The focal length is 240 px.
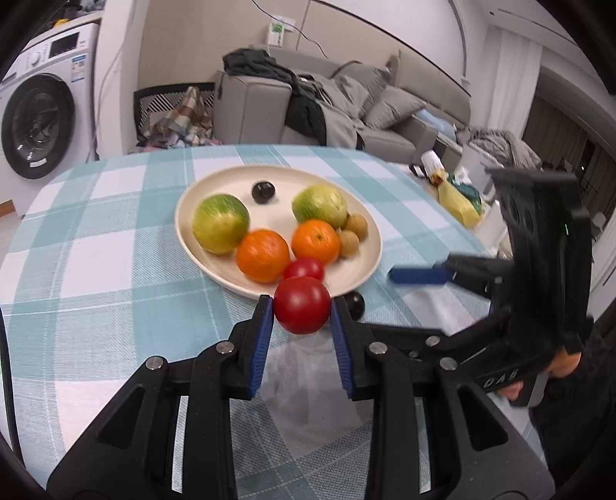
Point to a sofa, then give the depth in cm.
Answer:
(390,144), 121.1 cm

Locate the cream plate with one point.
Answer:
(193, 246)

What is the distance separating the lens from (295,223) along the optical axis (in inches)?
9.82

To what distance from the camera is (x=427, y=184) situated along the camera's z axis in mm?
760

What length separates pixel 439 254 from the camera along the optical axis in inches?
11.03

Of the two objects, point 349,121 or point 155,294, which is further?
point 349,121

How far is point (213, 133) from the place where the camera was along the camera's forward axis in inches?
48.82

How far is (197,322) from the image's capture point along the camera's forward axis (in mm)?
148

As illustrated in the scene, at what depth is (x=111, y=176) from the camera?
0.246 meters

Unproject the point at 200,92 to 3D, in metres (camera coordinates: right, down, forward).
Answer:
(-0.626, -0.915, 1.154)

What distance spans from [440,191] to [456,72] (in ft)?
9.326

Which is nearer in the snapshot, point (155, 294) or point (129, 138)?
point (155, 294)

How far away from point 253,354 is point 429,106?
106.42 inches

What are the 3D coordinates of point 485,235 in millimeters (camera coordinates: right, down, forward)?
(531, -15, 533)

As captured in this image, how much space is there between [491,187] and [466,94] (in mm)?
2725

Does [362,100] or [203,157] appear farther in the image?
[362,100]

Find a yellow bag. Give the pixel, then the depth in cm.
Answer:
[458, 200], 55.4 cm

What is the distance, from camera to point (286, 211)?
26.0 cm

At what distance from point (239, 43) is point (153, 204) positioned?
4.814 feet

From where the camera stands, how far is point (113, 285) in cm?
14.4

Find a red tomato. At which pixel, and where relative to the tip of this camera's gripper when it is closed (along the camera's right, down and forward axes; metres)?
(302,310), offset (0.001, 0.000, -0.017)
